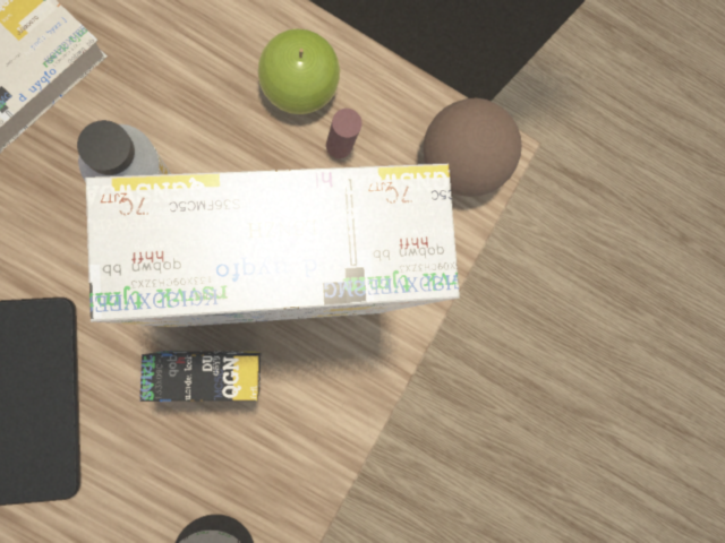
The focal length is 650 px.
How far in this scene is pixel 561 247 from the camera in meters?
1.474

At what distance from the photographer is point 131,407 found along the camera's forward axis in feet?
1.540

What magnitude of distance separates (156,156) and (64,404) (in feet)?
0.622

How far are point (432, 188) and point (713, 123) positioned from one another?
153.2 centimetres

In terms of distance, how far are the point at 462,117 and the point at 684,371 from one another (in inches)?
49.96

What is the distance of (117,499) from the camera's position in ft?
1.516

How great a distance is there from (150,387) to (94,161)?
5.45 inches

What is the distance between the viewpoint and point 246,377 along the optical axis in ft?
1.313

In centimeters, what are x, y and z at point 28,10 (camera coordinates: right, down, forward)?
(-23.8, -18.6, 45.8)

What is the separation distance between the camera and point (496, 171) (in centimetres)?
45.9

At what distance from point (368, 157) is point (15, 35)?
26.8 cm

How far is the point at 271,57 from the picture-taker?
45.7cm

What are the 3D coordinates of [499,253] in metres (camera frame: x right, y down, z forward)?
(0.304, -0.039, 1.453)

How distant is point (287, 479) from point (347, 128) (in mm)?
259

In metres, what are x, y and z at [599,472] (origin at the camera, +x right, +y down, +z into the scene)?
(0.521, 0.441, 1.436)

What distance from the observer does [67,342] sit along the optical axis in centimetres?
46.0

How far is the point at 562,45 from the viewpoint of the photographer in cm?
152.2

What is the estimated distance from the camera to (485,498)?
1397mm
